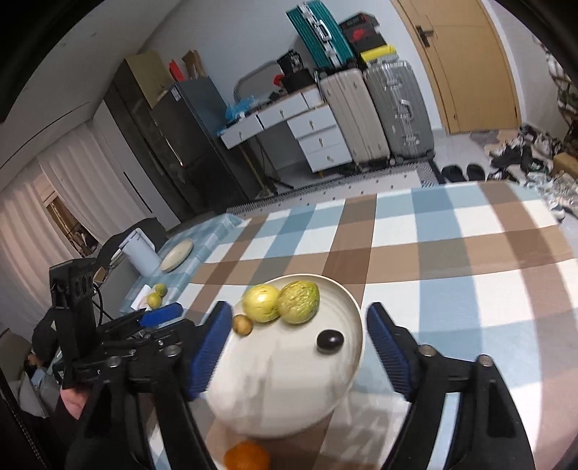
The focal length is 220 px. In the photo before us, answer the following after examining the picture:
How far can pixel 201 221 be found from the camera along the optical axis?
2.39 m

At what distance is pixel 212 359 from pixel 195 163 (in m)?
2.32

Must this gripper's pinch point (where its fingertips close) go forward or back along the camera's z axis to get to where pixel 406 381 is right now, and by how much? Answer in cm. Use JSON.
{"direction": "back", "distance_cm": 6.3}

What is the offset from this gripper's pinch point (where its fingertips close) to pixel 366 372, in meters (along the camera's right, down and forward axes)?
(0.062, 0.077, 0.049)

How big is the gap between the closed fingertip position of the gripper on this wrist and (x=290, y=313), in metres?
0.11

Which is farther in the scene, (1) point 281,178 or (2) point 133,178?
(2) point 133,178

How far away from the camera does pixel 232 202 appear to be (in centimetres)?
219.8

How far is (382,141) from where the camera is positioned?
1.39 m

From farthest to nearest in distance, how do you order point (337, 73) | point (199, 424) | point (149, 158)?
point (149, 158)
point (337, 73)
point (199, 424)

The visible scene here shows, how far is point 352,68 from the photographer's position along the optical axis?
1106 mm

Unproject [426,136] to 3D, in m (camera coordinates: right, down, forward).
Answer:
(0.899, -0.799, 1.225)

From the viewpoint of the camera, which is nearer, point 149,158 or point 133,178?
point 149,158

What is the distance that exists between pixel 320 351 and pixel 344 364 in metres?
0.03

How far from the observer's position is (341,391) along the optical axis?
0.16m

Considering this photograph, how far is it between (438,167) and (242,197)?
5.742 ft

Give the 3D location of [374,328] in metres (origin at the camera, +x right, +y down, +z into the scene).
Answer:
(0.038, 0.040, 0.104)

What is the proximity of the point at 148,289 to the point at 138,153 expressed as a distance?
8.023 ft

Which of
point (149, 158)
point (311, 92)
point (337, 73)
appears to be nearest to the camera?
point (337, 73)

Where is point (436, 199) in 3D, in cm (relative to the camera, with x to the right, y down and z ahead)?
(22.6, -8.4, 30.9)

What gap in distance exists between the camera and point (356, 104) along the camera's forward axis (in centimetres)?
124.7

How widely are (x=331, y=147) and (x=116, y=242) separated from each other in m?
2.00

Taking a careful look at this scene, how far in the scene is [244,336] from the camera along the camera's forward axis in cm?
27.2

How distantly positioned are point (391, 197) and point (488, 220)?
0.18m

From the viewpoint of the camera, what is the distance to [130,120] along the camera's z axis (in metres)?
1.76

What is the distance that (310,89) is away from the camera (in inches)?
50.98

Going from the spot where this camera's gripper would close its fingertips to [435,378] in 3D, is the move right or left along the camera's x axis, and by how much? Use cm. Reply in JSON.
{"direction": "right", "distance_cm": 4.7}

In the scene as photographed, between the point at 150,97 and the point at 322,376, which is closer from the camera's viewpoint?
the point at 322,376
